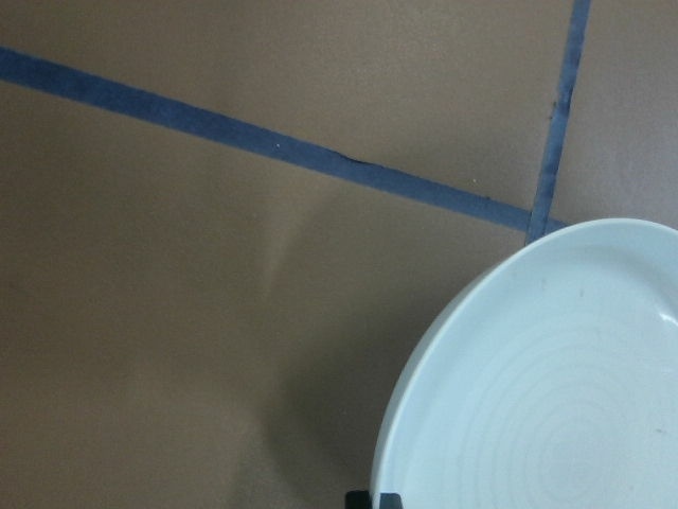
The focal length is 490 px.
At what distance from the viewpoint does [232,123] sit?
0.571ft

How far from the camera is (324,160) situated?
0.187 metres

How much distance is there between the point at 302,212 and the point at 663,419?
0.180m

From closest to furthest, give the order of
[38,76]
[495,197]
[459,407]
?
[38,76]
[459,407]
[495,197]

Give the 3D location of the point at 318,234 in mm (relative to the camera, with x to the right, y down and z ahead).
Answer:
(-8, -9, 188)

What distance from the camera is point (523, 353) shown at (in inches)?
7.39

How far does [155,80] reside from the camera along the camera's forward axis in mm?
164

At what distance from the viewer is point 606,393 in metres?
0.203

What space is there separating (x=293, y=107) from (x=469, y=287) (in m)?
0.091

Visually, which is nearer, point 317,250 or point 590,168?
point 317,250

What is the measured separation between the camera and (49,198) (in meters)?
0.155

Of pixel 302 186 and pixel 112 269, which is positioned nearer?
pixel 112 269

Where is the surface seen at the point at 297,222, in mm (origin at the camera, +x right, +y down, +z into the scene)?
(-16, -13, 185)

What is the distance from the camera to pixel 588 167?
0.772 feet

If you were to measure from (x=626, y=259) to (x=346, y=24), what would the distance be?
0.141 metres

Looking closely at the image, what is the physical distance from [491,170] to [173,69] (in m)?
0.134

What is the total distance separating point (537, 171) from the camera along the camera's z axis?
0.736 feet

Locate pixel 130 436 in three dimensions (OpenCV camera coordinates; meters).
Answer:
(-0.072, 0.061, 0.169)

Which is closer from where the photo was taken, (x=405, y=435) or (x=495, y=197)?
(x=405, y=435)

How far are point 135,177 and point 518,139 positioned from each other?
0.160 meters

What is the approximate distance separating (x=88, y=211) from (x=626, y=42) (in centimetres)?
25.2

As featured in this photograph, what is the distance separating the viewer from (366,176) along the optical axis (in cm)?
19.4

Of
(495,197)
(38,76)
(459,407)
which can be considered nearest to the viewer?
(38,76)
